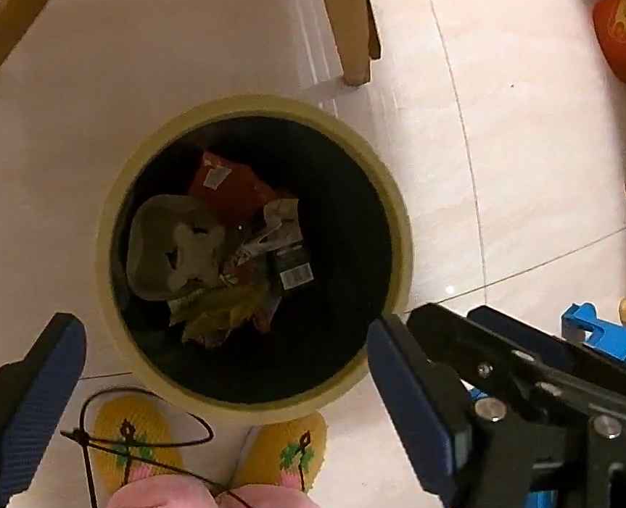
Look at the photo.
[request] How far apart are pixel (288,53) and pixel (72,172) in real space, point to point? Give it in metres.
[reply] 0.331
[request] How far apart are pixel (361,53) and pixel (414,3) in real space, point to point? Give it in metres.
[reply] 0.297
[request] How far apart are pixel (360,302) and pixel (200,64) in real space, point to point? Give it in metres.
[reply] 0.367
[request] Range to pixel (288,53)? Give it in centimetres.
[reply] 57.2
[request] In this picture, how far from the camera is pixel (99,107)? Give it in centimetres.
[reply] 48.4
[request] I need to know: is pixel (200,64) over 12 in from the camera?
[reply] Yes.
